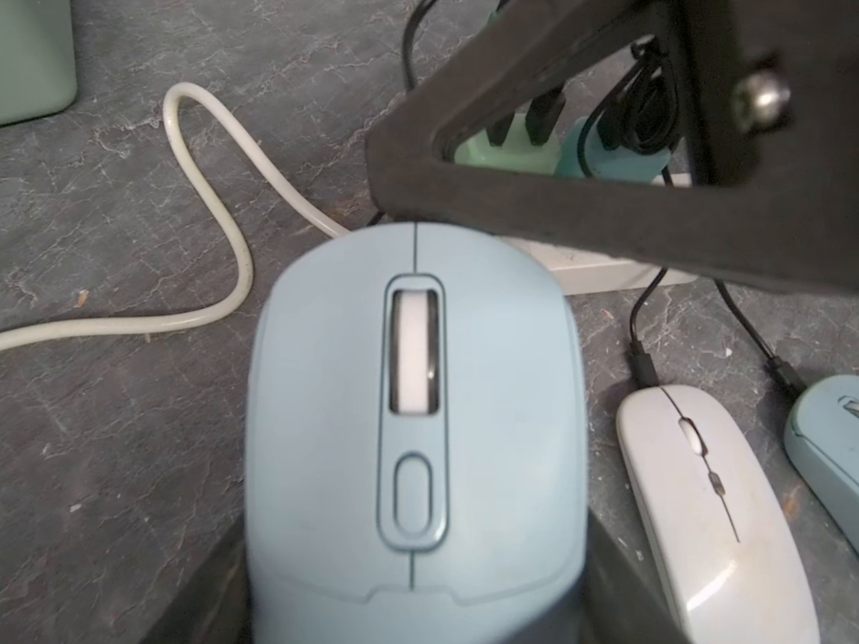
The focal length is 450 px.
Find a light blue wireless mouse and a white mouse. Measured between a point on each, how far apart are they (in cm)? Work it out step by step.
Light blue wireless mouse: pixel (418, 415), depth ≈ 6.9 cm
White mouse: pixel (725, 551), depth ≈ 17.4 cm
Difference across the image ≈ 14.3 cm
Depth difference = 17.4 − 6.9 = 10.5 cm
Distance = √(difference across the image² + depth difference²) = √(14.3² + 10.5²) = 17.7 cm
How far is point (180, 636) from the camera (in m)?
0.062
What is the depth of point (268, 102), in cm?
28.3
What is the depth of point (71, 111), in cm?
26.5
